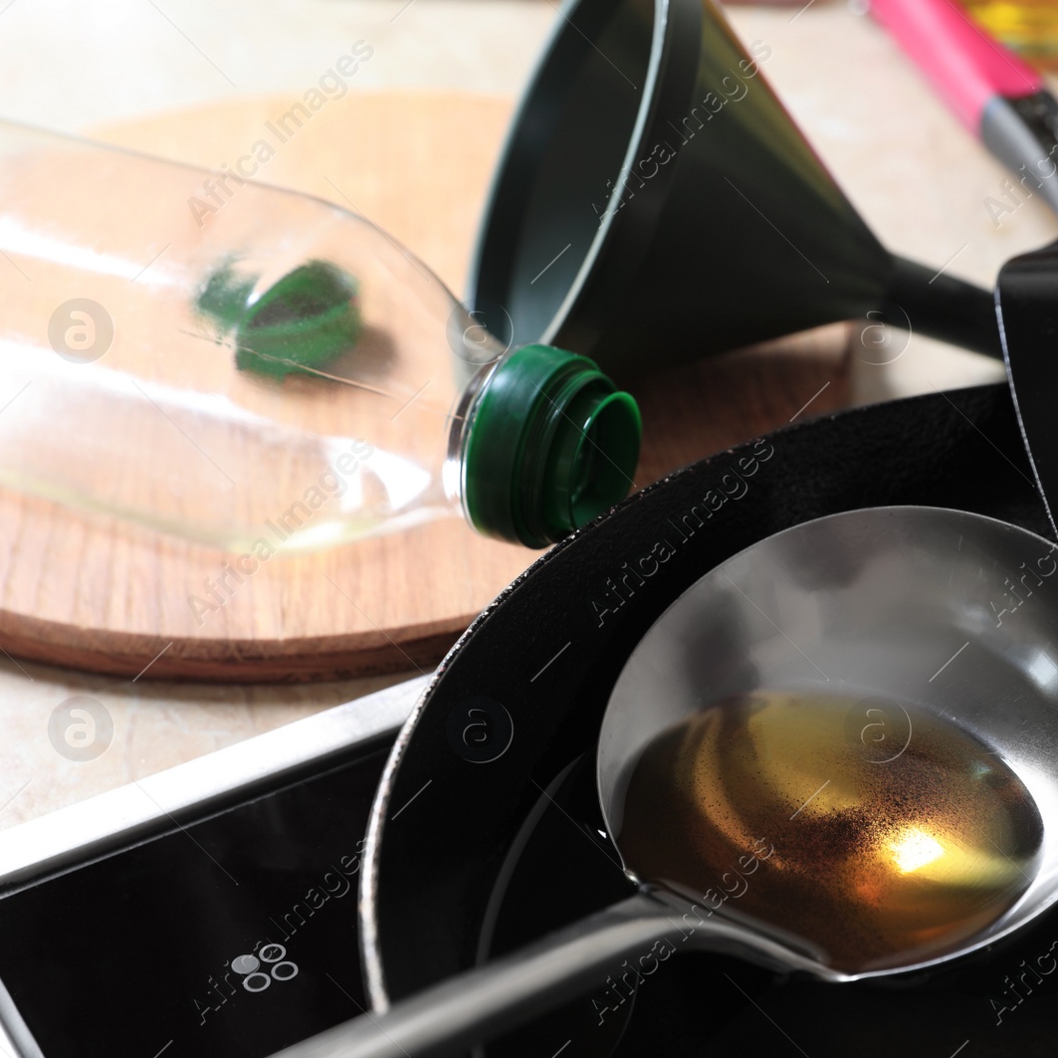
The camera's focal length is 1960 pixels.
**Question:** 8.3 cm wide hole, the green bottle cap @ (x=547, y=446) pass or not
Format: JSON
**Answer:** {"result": true}

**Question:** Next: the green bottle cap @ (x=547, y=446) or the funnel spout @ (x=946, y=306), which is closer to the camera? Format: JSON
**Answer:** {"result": "green bottle cap"}

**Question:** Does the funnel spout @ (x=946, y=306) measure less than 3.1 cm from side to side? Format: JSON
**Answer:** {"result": true}

